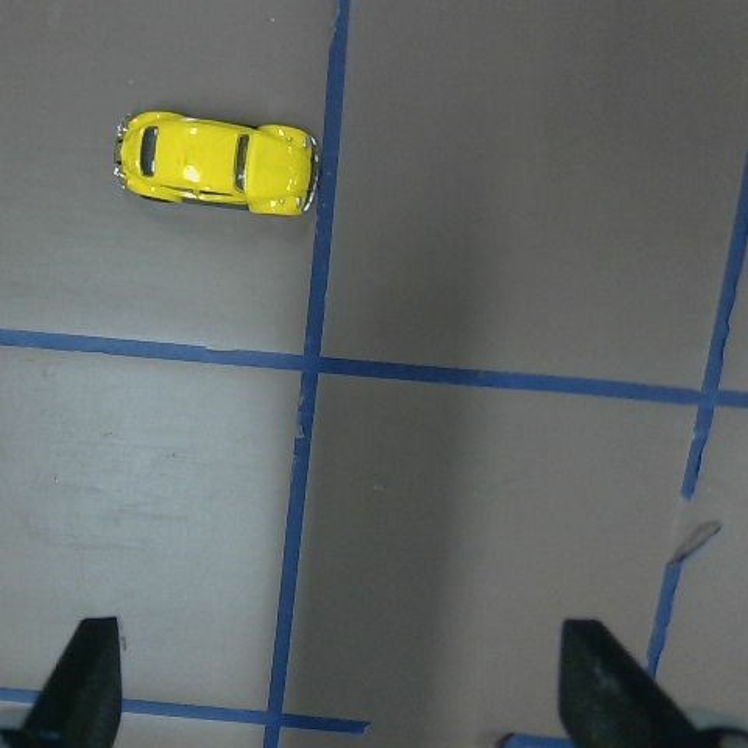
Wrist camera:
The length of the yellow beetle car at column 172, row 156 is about 11.2 cm.
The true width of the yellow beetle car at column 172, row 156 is 4.3 cm.
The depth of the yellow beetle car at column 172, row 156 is 39.2 cm.
